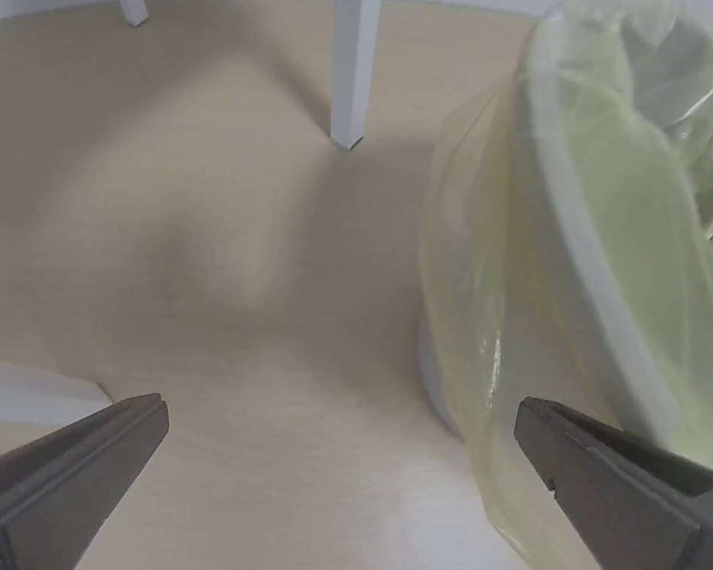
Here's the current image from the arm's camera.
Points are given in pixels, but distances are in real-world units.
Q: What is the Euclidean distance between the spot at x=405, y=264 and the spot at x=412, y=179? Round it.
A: ~4 in
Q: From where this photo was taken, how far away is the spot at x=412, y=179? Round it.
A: ~14 in
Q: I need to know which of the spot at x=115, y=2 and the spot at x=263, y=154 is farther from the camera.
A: the spot at x=115, y=2
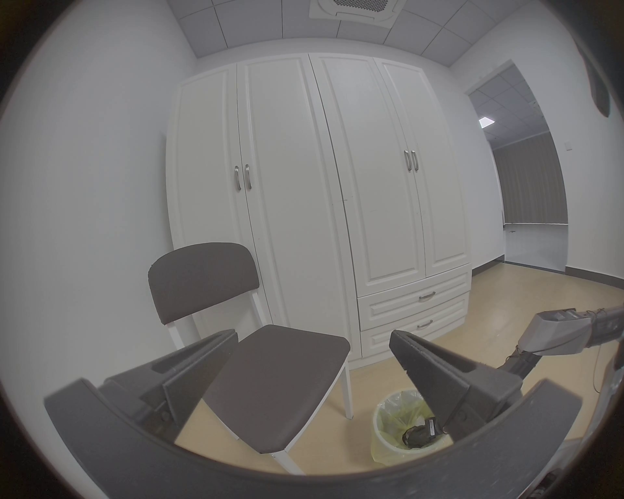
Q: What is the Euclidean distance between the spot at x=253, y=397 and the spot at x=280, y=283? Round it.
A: ~18 in
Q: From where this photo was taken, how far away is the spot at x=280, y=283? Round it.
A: ~28 in
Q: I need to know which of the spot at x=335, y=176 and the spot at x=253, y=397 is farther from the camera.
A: the spot at x=335, y=176
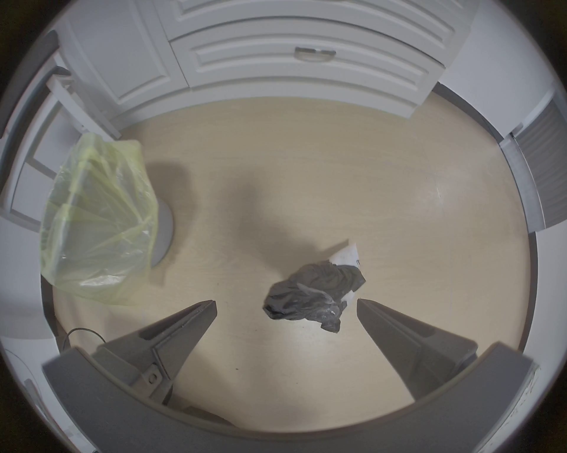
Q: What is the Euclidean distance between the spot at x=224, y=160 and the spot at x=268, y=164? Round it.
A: ~5 in
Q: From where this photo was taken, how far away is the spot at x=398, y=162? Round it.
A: ~14 in
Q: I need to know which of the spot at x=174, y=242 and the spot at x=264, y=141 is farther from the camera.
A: the spot at x=264, y=141
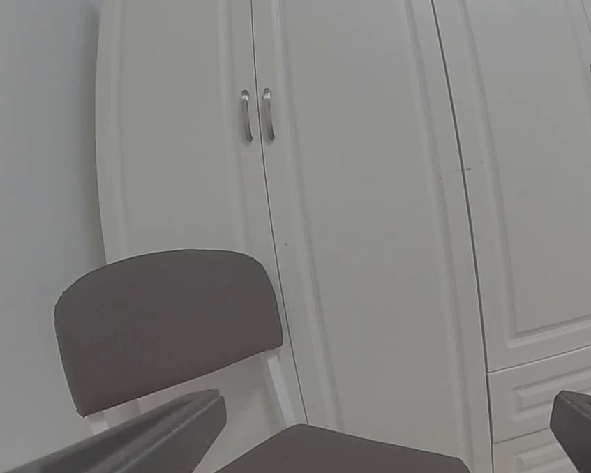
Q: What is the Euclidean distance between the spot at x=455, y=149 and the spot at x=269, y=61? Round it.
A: ~17 in
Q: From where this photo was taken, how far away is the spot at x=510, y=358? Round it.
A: ~26 in
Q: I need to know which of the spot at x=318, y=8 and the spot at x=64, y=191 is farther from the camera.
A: the spot at x=64, y=191
